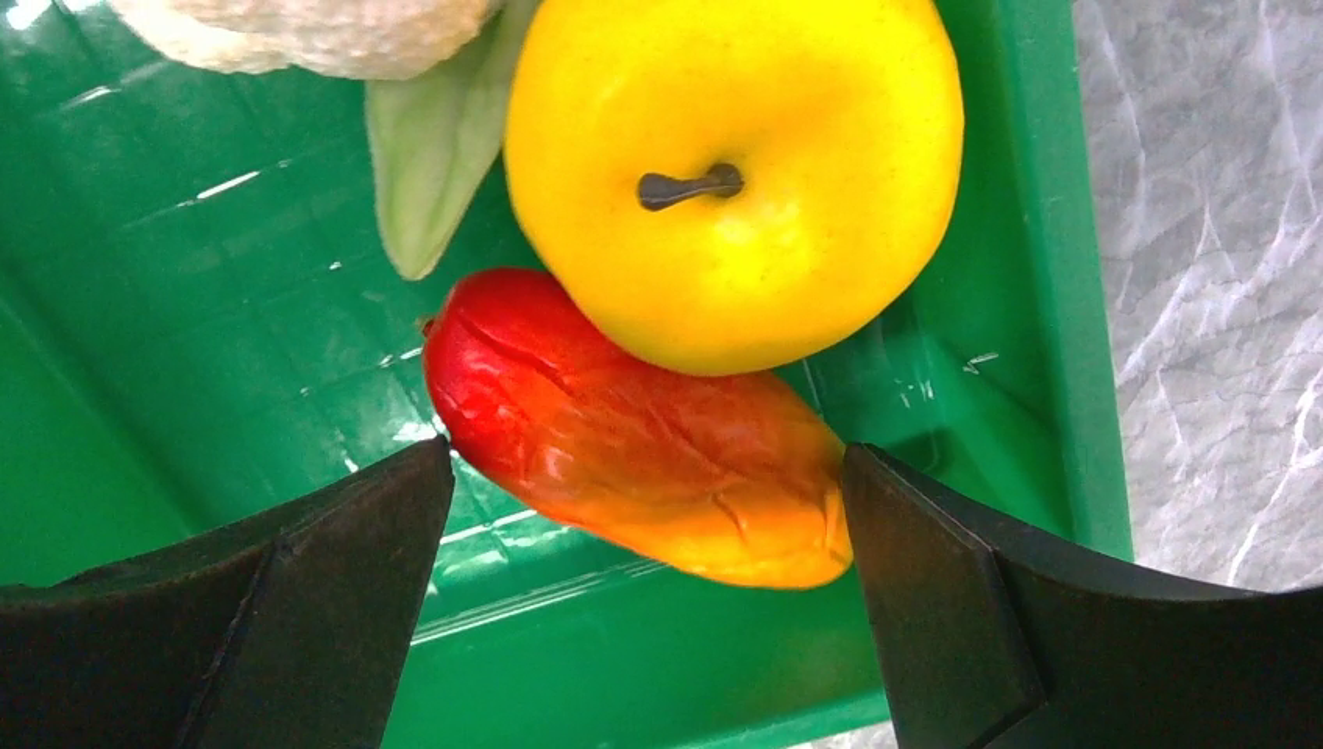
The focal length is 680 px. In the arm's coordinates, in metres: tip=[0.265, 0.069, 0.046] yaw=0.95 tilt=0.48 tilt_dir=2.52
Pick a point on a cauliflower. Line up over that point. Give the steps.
Cauliflower: at (370, 39)
Where the gripper would land: (647, 456)
Offset right in the image: about -0.037 m
Offset up in the image: about 0.081 m
Image right, in the arm's axes = (cos(yaw), sin(yaw)) = (cos(0.95), sin(0.95)) = (0.582, 0.813)
Image up, in the arm's axes = (-sin(yaw), cos(yaw)) = (-0.813, 0.582)
Move = offset right * image right + offset up * image up = -0.037 * (0.582, 0.813) + 0.081 * (-0.813, 0.582) = (-0.087, 0.017) m
Target = tip + move = (0.265, 0.069) + (-0.087, 0.017) = (0.178, 0.086) m
Length of the move = sqrt((-0.087)^2 + 0.017^2) = 0.089 m
Already lined up (within 0.02 m)? 0.089 >= 0.02, so no
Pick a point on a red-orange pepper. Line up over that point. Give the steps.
Red-orange pepper: at (673, 461)
Where the gripper would land: (647, 456)
Offset right in the image: about 0.005 m
Offset up in the image: about 0.005 m
Image right, in the arm's axes = (cos(yaw), sin(yaw)) = (cos(0.95), sin(0.95)) = (0.582, 0.813)
Image up, in the arm's axes = (-sin(yaw), cos(yaw)) = (-0.813, 0.582)
Move = offset right * image right + offset up * image up = 0.005 * (0.582, 0.813) + 0.005 * (-0.813, 0.582) = (-0.001, 0.007) m
Target = tip + move = (0.265, 0.069) + (-0.001, 0.007) = (0.264, 0.076) m
Length of the move = sqrt((-0.001)^2 + 0.007^2) = 0.007 m
Already lined up (within 0.02 m)? 0.007 < 0.02, so yes
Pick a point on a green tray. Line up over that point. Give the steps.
Green tray: at (208, 308)
Where the gripper would land: (647, 456)
Offset right in the image: about -0.114 m
Offset up in the image: about 0.024 m
Image right, in the arm's axes = (cos(yaw), sin(yaw)) = (cos(0.95), sin(0.95)) = (0.582, 0.813)
Image up, in the arm's axes = (-sin(yaw), cos(yaw)) = (-0.813, 0.582)
Move = offset right * image right + offset up * image up = -0.114 * (0.582, 0.813) + 0.024 * (-0.813, 0.582) = (-0.086, -0.079) m
Target = tip + move = (0.265, 0.069) + (-0.086, -0.079) = (0.179, -0.010) m
Length of the move = sqrt((-0.086)^2 + (-0.079)^2) = 0.117 m
Already lined up (within 0.02 m)? 0.117 >= 0.02, so no
